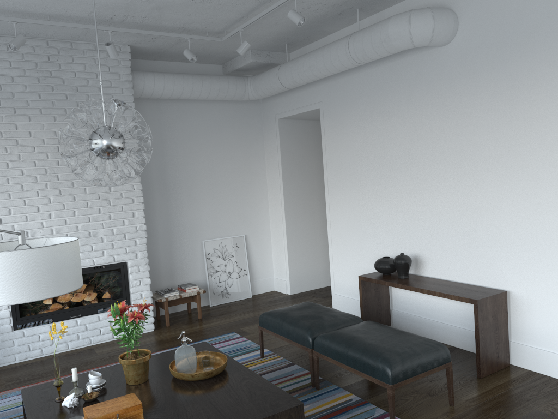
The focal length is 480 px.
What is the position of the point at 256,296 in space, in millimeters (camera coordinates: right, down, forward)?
(-311, 1226, 6818)

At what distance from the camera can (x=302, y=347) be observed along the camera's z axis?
3.85m

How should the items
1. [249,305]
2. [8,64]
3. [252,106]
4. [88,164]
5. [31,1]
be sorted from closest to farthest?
[88,164], [31,1], [8,64], [249,305], [252,106]

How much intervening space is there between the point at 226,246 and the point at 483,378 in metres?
3.79

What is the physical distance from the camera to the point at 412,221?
15.5ft

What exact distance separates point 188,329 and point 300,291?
1.91m

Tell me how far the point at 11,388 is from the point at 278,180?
12.9 feet

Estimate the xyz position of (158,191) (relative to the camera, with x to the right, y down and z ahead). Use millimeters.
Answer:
(-1529, -232, 6149)

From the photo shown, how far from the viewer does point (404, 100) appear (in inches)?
184

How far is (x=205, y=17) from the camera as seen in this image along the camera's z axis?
15.1 feet

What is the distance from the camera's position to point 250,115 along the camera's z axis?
683 cm

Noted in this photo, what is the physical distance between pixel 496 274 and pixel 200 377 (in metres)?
2.55

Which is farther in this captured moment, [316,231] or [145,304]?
[316,231]

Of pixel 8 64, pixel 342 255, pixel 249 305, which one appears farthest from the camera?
pixel 249 305

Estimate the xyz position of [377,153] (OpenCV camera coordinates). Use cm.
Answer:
(103, -59, 503)

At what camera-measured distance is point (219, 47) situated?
5.71 metres

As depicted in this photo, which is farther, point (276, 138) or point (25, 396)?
point (276, 138)

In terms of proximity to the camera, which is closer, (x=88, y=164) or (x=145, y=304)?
(x=88, y=164)

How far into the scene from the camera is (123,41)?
5.20m

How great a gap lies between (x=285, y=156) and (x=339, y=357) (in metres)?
3.71

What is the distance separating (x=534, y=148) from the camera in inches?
143

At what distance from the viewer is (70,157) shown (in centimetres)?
283

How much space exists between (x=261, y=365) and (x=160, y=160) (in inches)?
121
